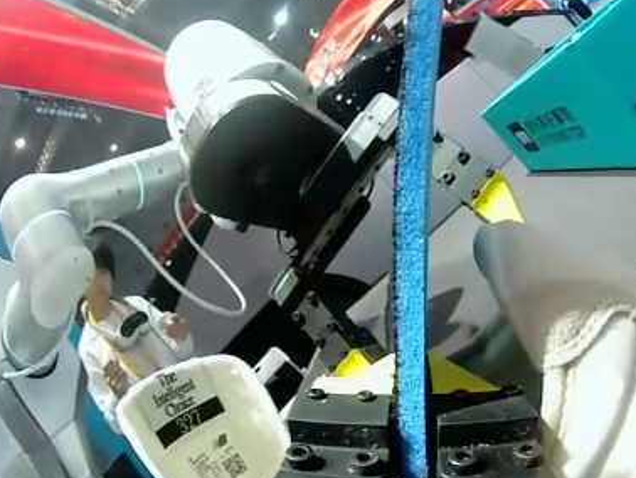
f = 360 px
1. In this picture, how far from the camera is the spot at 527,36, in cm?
Approx. 204.4 cm.
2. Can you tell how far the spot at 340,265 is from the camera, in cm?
Approx. 269.1 cm.
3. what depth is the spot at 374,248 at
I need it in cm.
Approx. 261.0 cm.
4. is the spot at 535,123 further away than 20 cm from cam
Yes.
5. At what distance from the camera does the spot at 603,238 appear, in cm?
Approx. 22.4 cm.
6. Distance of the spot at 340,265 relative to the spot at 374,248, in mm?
Approx. 288 mm.
